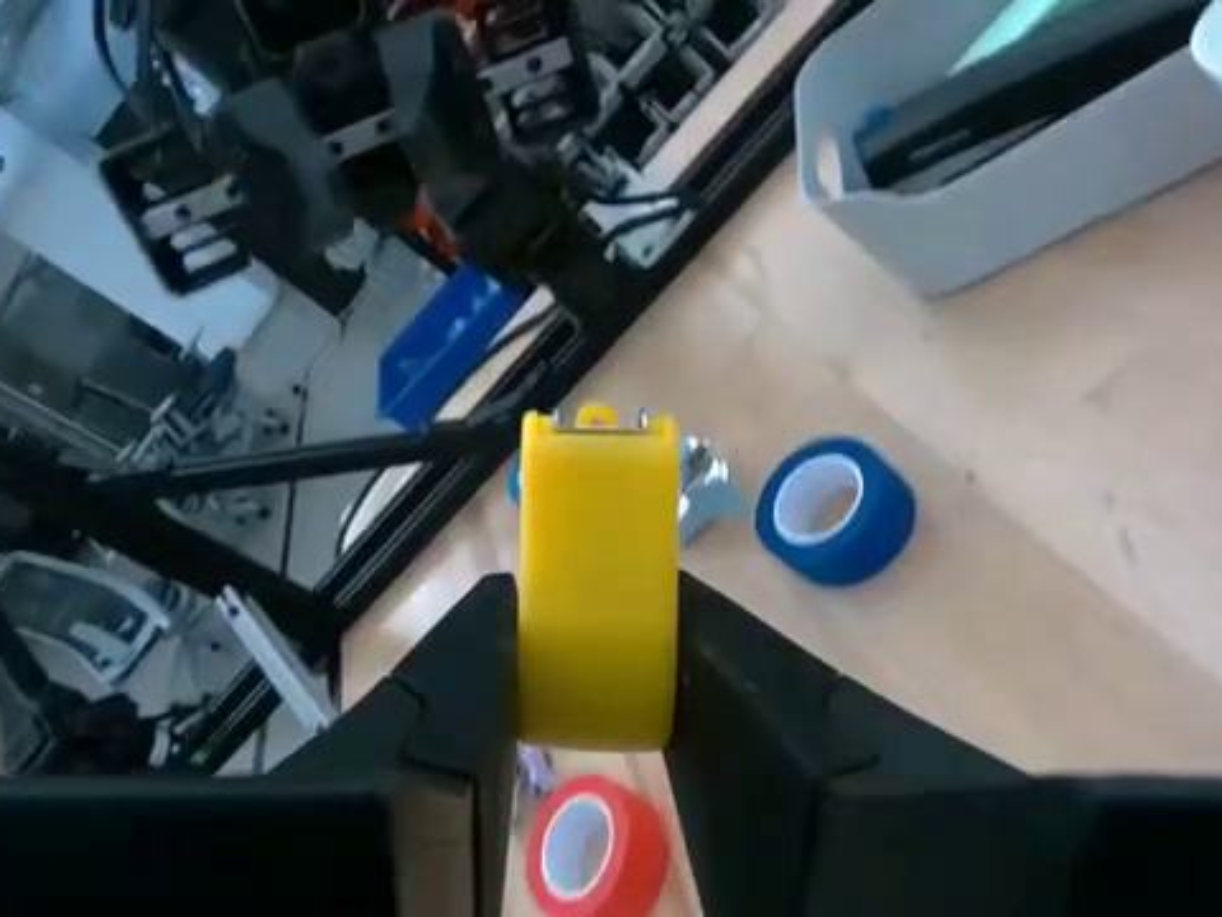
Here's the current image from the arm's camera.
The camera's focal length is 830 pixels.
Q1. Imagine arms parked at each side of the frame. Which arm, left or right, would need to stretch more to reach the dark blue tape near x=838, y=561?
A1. left

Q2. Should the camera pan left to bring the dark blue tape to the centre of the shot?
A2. no

